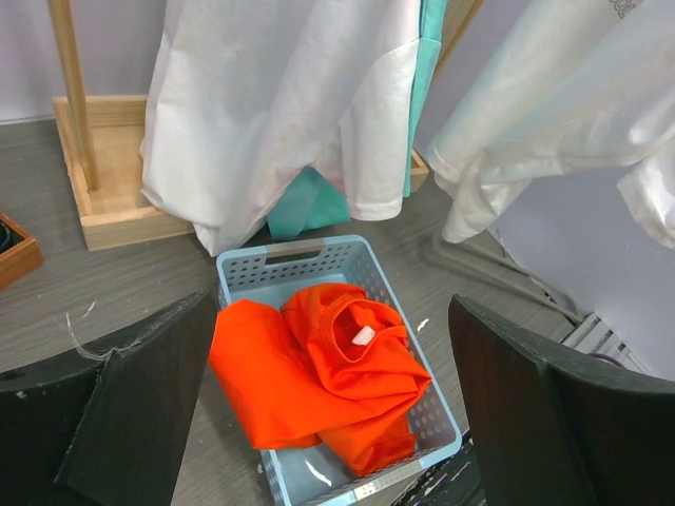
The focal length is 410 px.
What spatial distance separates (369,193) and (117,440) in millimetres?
291

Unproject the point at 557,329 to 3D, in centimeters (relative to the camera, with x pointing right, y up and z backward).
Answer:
(38.7, -13.2, -72.5)

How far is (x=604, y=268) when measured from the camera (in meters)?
0.73

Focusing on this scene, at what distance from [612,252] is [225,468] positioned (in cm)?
70.1

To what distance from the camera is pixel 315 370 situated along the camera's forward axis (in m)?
0.43

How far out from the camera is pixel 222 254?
1.610 feet

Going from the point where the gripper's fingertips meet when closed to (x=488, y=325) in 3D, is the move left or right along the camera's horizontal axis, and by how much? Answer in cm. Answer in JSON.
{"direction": "right", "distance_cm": 4.4}

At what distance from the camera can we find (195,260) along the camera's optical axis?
1.852 ft

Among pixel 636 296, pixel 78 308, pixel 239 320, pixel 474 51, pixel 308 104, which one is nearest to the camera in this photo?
pixel 308 104

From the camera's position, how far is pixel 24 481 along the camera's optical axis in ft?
0.21

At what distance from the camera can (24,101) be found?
60.4 cm

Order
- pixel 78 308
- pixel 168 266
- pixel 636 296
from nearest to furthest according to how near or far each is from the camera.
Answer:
pixel 78 308 < pixel 168 266 < pixel 636 296

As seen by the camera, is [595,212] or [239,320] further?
[595,212]

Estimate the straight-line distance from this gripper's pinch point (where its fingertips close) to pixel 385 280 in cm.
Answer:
40.1

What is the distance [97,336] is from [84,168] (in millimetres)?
220

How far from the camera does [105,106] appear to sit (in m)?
0.61

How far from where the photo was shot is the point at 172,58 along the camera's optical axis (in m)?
0.50

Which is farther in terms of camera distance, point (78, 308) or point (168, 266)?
point (168, 266)

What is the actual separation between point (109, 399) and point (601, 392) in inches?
3.47

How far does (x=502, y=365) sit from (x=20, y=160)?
2.232ft

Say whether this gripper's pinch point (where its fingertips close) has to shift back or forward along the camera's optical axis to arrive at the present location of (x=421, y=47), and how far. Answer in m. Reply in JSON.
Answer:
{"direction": "forward", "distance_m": 0.154}

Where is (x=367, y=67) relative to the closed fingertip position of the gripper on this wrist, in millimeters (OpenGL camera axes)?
(26, 166, -178)

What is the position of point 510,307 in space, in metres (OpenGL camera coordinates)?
(0.301, -0.092, -0.718)

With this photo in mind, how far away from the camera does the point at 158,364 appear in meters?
0.10

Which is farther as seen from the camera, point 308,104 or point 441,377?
point 441,377

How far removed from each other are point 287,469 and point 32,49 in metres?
0.64

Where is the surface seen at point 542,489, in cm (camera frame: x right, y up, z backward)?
(4.2, -4.8, -8.4)
